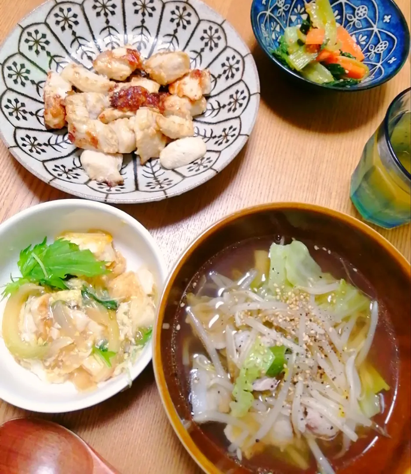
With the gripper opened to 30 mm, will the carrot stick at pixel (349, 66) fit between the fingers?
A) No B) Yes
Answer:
B
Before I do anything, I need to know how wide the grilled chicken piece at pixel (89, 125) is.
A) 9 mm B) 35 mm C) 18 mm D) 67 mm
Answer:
B
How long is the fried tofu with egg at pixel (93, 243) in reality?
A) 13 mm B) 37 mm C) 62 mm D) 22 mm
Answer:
B
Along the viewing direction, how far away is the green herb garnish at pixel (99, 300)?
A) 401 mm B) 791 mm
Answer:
A
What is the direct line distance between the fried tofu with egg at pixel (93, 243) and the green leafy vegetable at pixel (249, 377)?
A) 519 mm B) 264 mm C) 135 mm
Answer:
C
